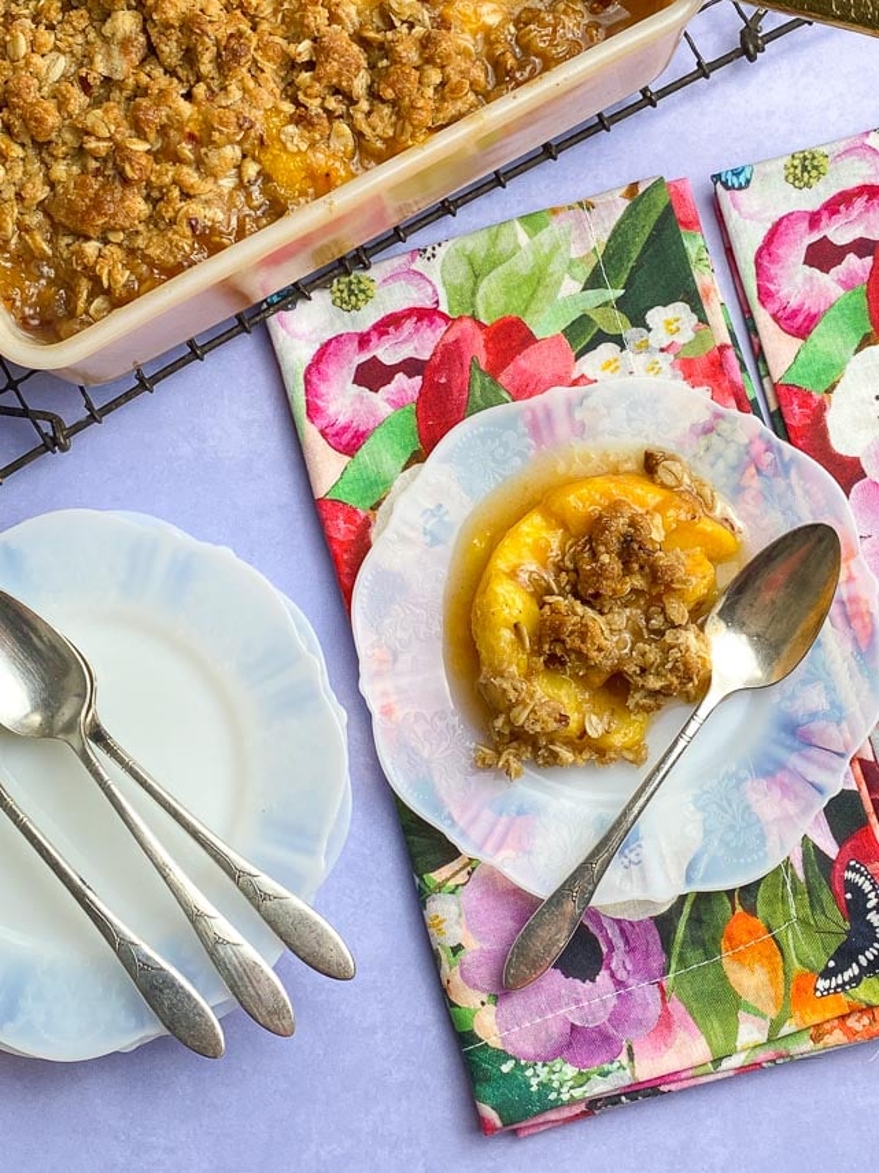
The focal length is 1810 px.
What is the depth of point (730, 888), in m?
0.501
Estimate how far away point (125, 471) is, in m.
0.519
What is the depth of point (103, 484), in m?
0.519
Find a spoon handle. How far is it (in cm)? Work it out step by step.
Pixel: (591, 870)
Edges: (506, 988), (717, 692)
Span in pixels = √((717 - 506)² + (988 - 692)²) = 364 px
Actual span ≈ 9.9 cm
Distance from the camera = focal length · actual span / span in pixels = 1810 · 9.9 / 364 = 49.2 cm
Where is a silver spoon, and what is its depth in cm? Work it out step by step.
Pixel: (738, 663)
Edges: (508, 988), (828, 527)
Span in pixels = √((828 - 508)² + (988 - 527)²) = 561 px
Actual span ≈ 15.4 cm
Distance from the camera = focal length · actual span / span in pixels = 1810 · 15.4 / 561 = 49.7 cm
